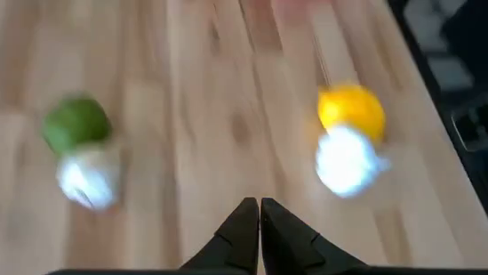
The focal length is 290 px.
Q1. Grasp planning: width of the garlic bulb at (350, 165)?
A1. ~6.0 cm

Q2. How far does the yellow lemon at (350, 107) sit from the garlic bulb at (350, 165)?
A2. ~6.3 cm

